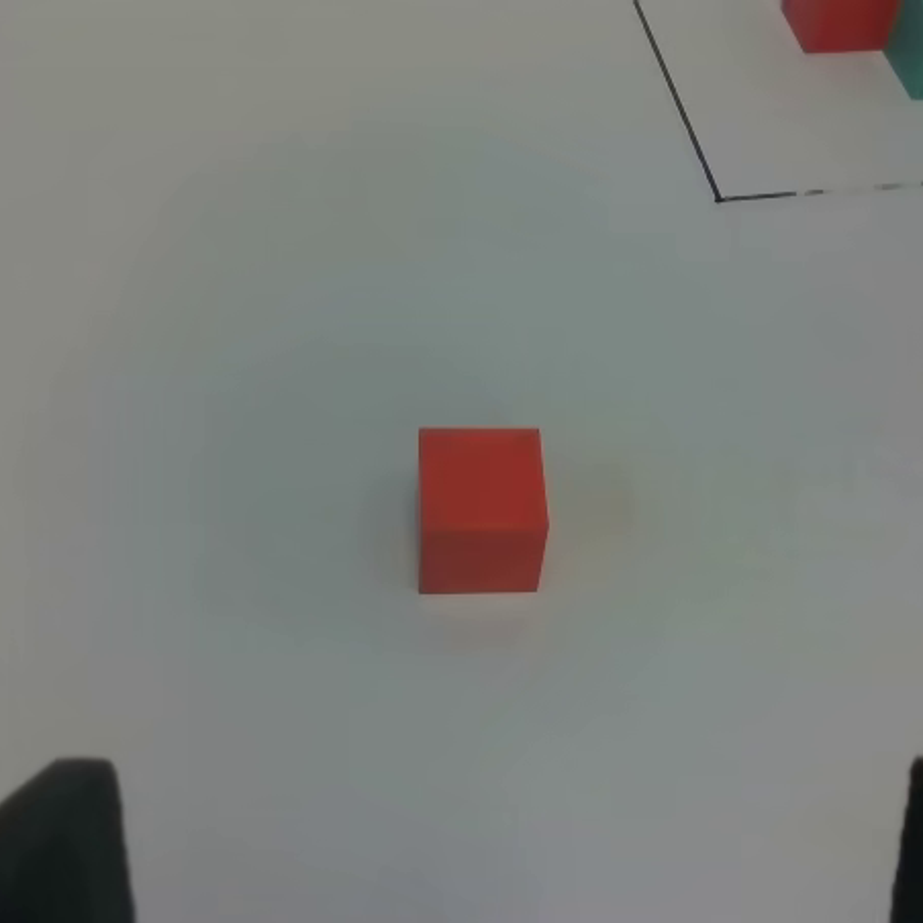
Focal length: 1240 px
**How wide is the red cube from the gripper's point of view?
(a) 3.7cm (b) 5.4cm**
(a) 3.7cm

**Compute the depth of the template in camera coordinates.
(a) 51.5cm (b) 35.5cm (c) 74.5cm (d) 24.5cm**
(a) 51.5cm

